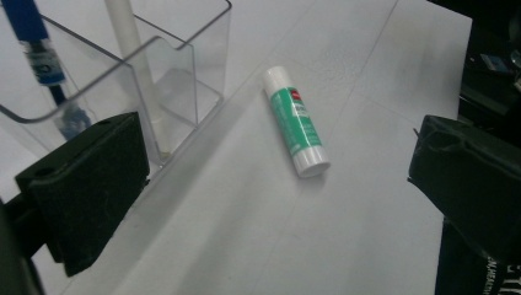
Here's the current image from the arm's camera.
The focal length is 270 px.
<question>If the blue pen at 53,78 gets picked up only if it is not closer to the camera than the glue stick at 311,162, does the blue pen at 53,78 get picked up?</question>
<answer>No.</answer>
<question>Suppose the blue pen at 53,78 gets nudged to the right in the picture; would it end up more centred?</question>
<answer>Yes.</answer>
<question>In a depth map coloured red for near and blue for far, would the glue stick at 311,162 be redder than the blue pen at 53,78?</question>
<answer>No.</answer>
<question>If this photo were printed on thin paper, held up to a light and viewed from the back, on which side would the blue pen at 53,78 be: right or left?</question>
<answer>Right.</answer>
